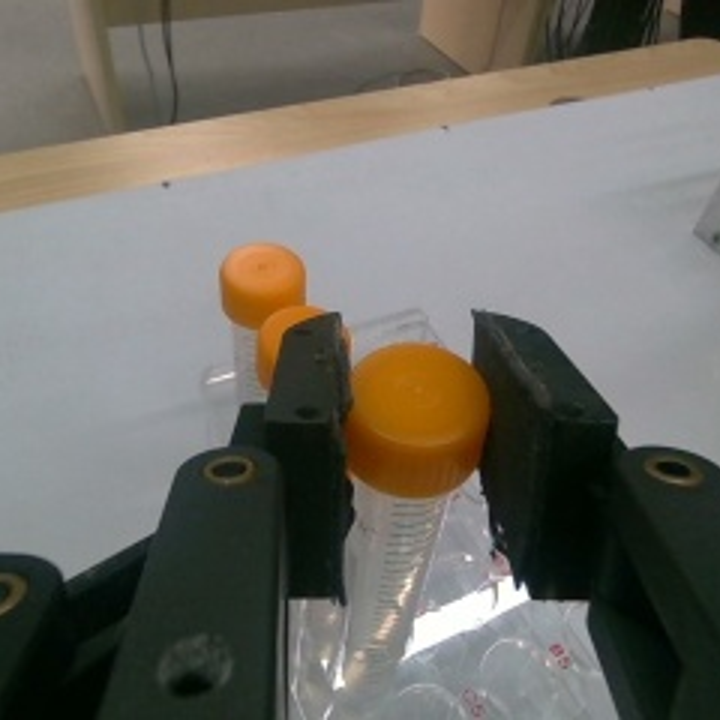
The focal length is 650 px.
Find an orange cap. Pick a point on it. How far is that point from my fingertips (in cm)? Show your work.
Where the fingertips would meet: pixel (399, 371), depth ~ 11.2 cm
Orange cap: pixel (265, 271), depth ~ 15.6 cm
Ahead = object depth - fingertip depth = 15.6 - 11.2 = 4.4 cm
Right of the fingertips ~ -2.8 cm
Down from the fingertips ~ -2.3 cm
Total distance = sqrt(ahead**2 + right**2 + down**2) = sqrt(4.4**2 + (-2.8)**2 + (-2.3)**2) = 5.7 cm
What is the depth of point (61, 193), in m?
0.410
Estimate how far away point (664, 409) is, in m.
0.295
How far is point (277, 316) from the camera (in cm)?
13.5
